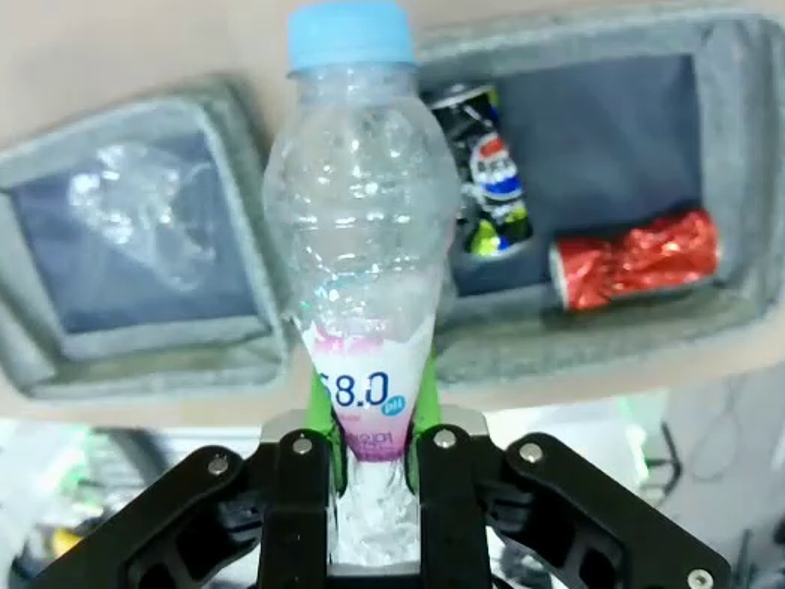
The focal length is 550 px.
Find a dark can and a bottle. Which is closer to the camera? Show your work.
Dark can: pixel (495, 222), depth ≈ 34.3 cm
Bottle: pixel (363, 192), depth ≈ 10.9 cm
Comparison: 10.9 < 34.3
Answer: bottle
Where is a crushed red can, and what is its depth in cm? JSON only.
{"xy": [668, 252], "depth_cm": 33.7}
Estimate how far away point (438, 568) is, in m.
0.074
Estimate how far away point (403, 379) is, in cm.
11.3
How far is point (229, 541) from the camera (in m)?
0.101
